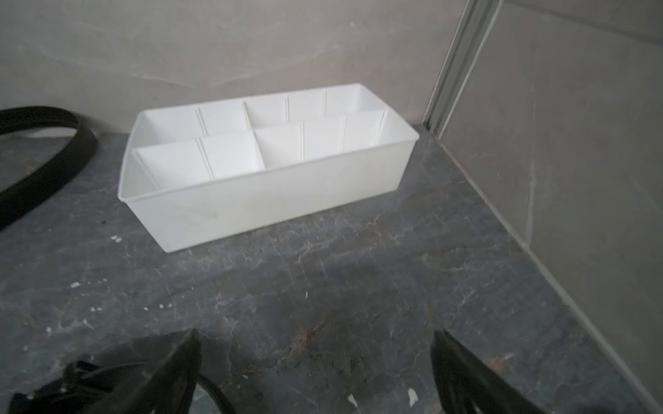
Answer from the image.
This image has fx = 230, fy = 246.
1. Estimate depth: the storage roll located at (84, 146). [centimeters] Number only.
32.9
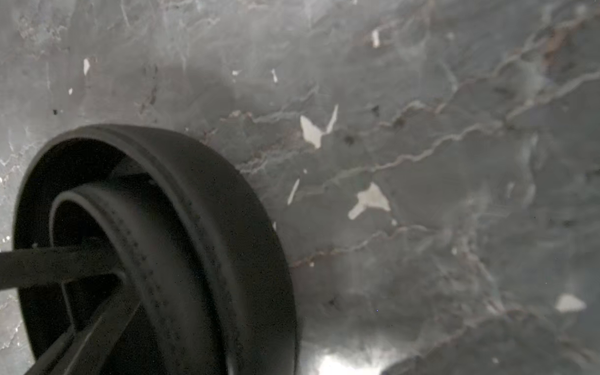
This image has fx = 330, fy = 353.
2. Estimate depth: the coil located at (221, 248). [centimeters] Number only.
8.4
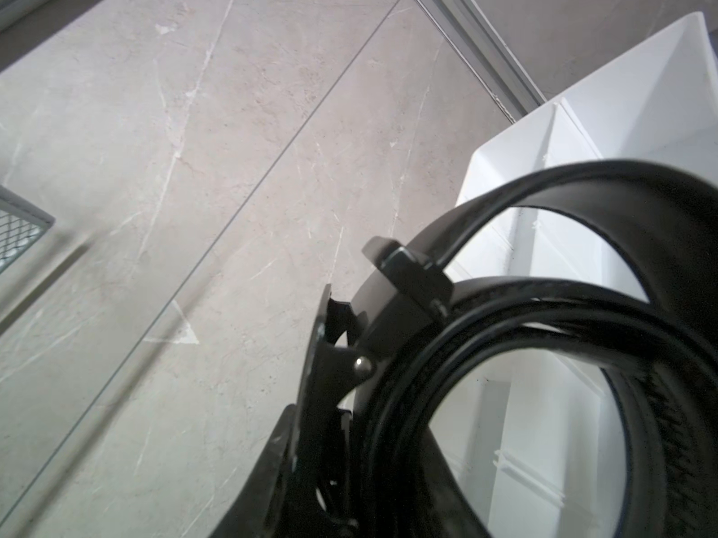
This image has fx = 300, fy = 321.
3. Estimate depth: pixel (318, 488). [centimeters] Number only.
6.9
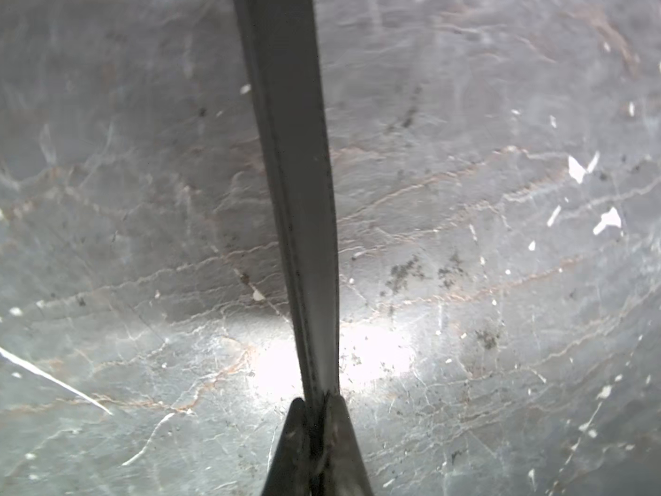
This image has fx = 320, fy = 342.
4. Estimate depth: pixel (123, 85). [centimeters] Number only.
10.0
